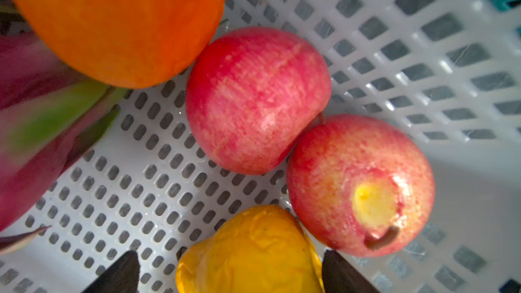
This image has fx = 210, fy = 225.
Query: Would rotating the camera to the left push the orange seen at [125, 17] further from the centre of view?
Result: no
Query: If objects were handed over in order from the top of the image to the bottom, which of the orange seen at [125, 17] or the red apple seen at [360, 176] would be handed over last?
Result: the red apple
Query: Which side of the frame should the arm head for if it wants to touch the red apple: left or right?
Result: right
Query: Imagine looking back at the camera from the far side of the scene. Would the red apple be on your right or left compared to the yellow fruit seen at [249, 278]?
Result: left
